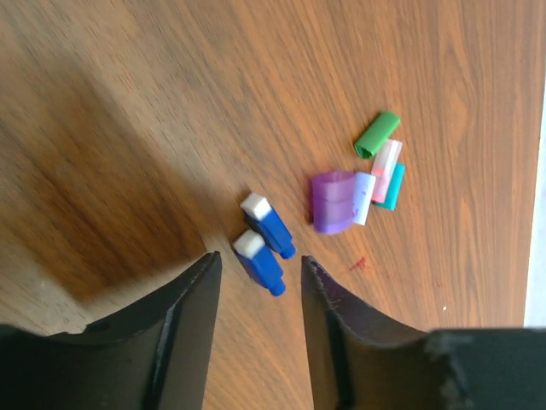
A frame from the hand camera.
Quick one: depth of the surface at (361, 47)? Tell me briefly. The distance from the camera to the surface at (361, 47) is 18 centimetres.
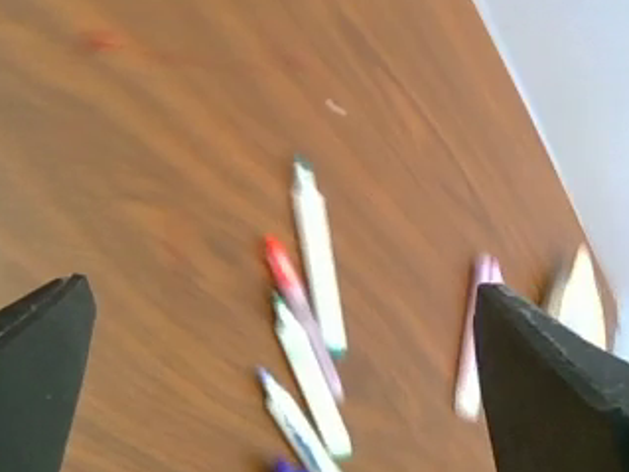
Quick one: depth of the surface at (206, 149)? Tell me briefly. The distance from the camera to the surface at (206, 149) is 35 centimetres.
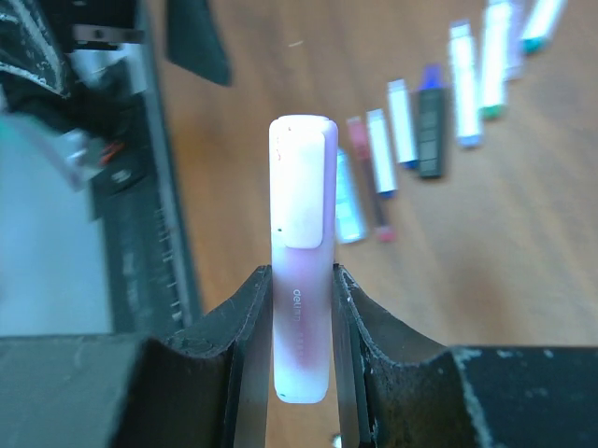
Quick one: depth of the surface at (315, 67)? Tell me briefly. The distance from the camera to the surface at (315, 67) is 38 centimetres.
